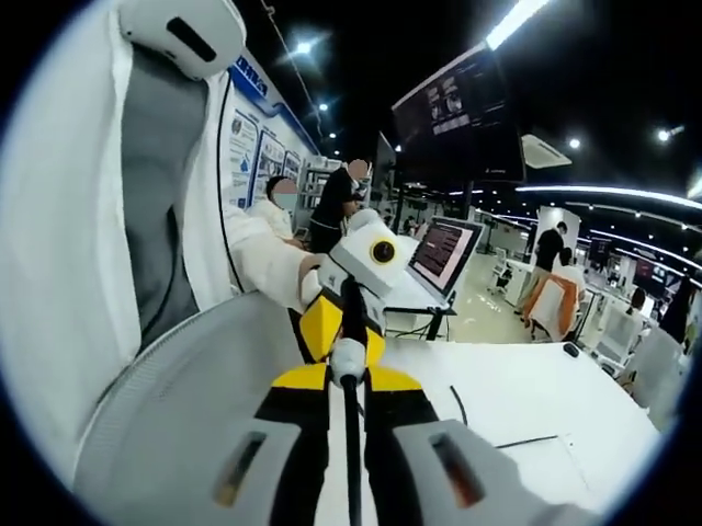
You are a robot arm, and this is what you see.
depth offset pixel (242, 196) relative to pixel (406, 294) = 1.554 m
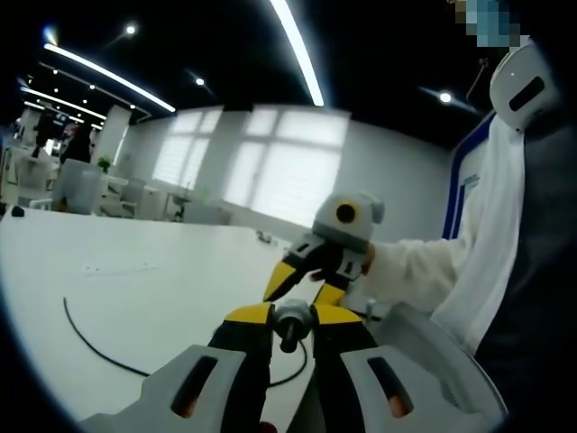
depth offset pixel (230, 152) relative to pixel (345, 171) = 0.455 m
